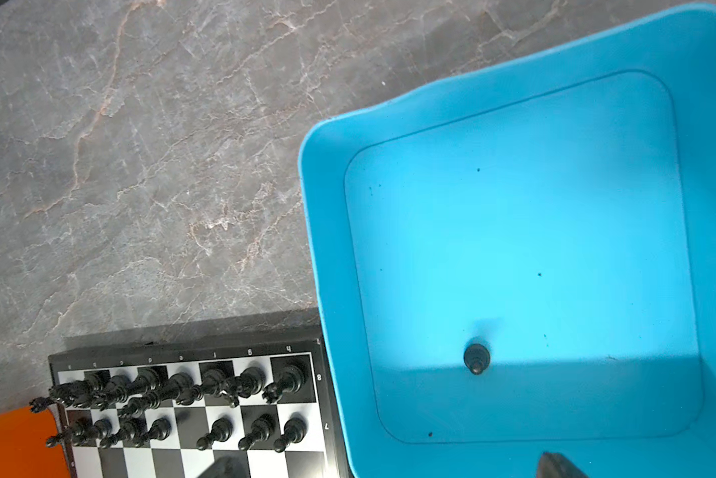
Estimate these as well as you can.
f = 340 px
Suppose the blue plastic tray located at 539,208 and a cup placed at the exact middle of the image trade positions. Which way does the cup travel, right or left?
A. right
B. left
A.
In which direction, right or left, would the blue plastic tray located at 539,208 travel across the frame if it were brought toward the middle?
A. left
B. right
A.
